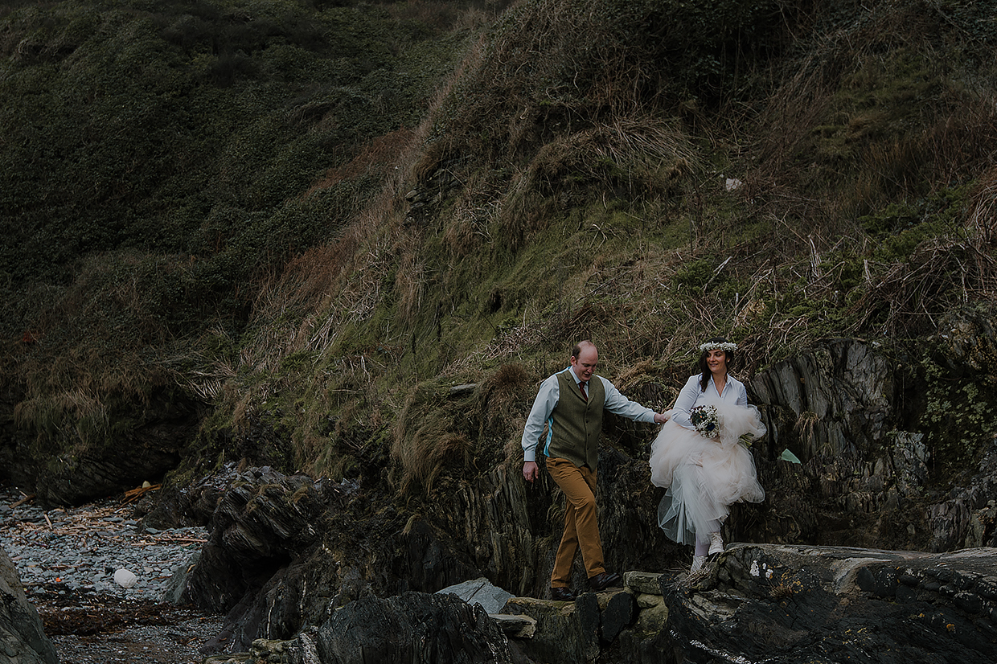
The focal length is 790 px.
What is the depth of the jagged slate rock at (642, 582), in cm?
561.3
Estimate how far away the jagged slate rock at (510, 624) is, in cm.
579.3
